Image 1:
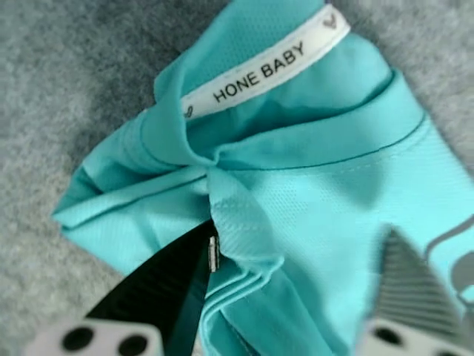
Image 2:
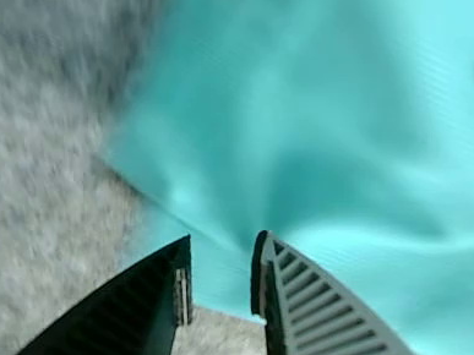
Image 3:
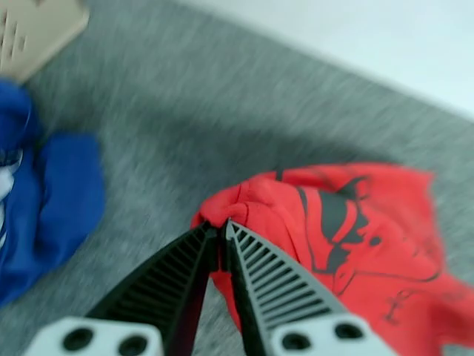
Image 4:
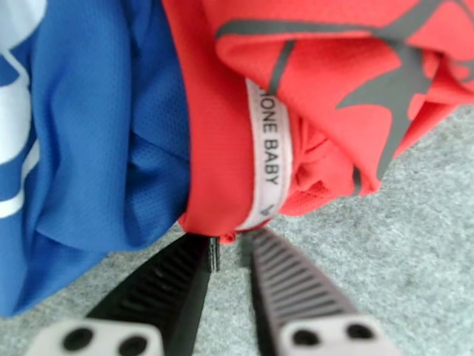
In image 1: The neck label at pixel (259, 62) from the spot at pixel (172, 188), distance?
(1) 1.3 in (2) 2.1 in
(2)
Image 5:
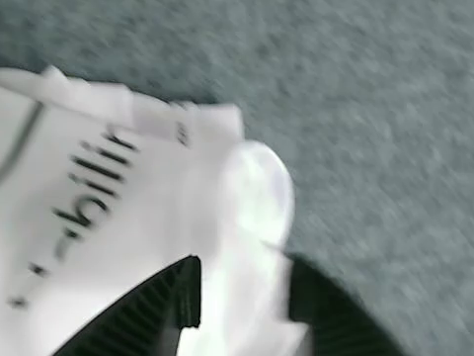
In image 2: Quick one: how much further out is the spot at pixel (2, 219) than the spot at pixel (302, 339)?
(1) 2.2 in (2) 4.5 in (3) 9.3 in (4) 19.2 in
(1)
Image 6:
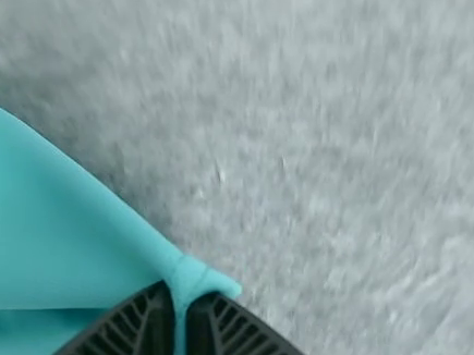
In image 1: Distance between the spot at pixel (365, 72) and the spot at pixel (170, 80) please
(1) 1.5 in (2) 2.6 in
(2)
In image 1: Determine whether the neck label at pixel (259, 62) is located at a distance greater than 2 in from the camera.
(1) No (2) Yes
(2)
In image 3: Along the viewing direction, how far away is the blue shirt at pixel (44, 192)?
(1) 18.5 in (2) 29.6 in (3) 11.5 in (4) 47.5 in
(3)
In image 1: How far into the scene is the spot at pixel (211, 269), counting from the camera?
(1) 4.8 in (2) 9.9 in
(1)
